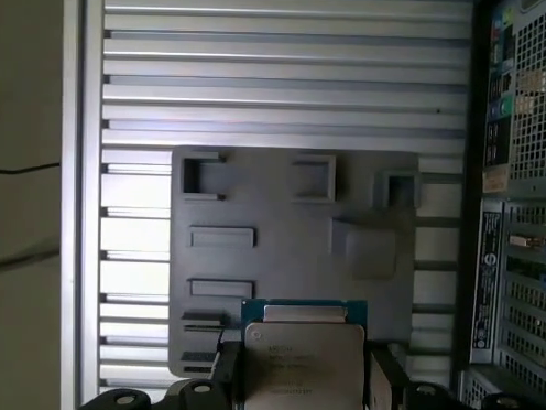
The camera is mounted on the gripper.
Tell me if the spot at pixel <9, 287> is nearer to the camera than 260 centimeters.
Yes.

